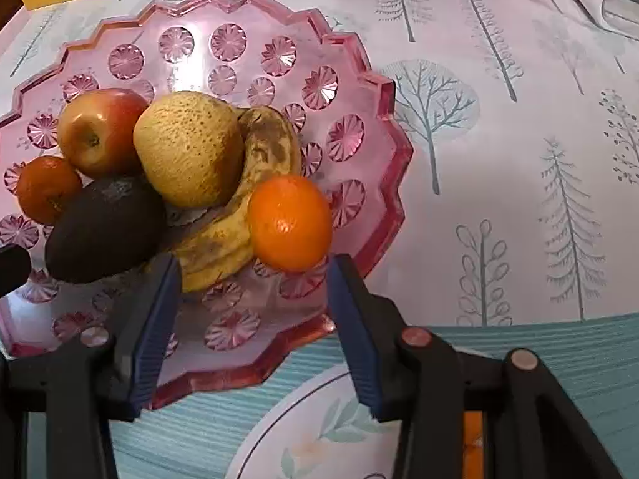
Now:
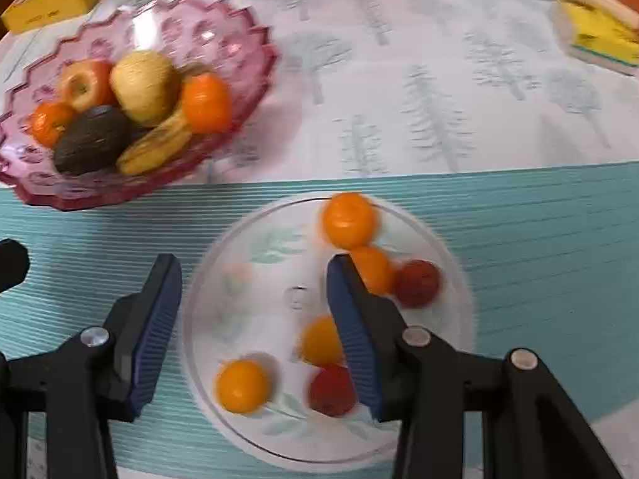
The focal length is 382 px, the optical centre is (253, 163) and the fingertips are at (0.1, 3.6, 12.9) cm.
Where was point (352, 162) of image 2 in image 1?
[472, 300]
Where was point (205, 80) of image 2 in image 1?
[289, 194]
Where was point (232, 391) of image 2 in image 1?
out of view
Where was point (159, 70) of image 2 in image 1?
[209, 133]
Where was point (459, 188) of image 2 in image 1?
[587, 341]
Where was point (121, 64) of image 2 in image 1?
[152, 110]
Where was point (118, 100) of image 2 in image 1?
[145, 171]
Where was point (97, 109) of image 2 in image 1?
[112, 185]
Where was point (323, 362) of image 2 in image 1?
out of view
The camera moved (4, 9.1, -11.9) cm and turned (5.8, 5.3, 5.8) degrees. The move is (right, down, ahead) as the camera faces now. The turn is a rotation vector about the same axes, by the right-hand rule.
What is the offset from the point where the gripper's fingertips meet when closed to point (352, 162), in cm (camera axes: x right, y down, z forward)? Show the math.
In image 1: (472, 300)
Lens distortion: too large to triangulate
Depth ≈ 31.5 cm
Right of the camera ≈ 8.4 cm
Down from the camera ≈ -0.1 cm
Offset = (right, down, depth) − fingertips = (8.4, -0.1, 31.5) − (0.1, 3.6, 12.9) = (8.3, -3.7, 18.6) cm
Would closing now pinch that exact spot? no
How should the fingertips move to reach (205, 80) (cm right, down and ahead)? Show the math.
In image 1: (289, 194)
Lens distortion: small
Corrected for the turn = (289, 194) rotated by (-5.8, -5.3, -5.8) degrees = (259, 231)
Shift in y = 231 − 80 = 151 px
Pixels from centre = 231 − 163 = 68 px
Depth = (focal length × move down − pixels from centre × move ahead) ÷ shift = (382 × 9.1 − 68 × (-11.9)) ÷ 151 = (3476.2 − (-809.2)) ÷ 151 = 4285.4 ÷ 151 = 28.4 cm
Right of the camera ≈ -3.7 cm
Down from the camera ≈ -6.3 cm
Offset = (right, down, depth) − fingertips = (-3.7, -6.3, 28.4) − (0.1, 3.6, 12.9) = (-3.8, -9.9, 15.5) cm
Would closing now pinch that exact spot? no
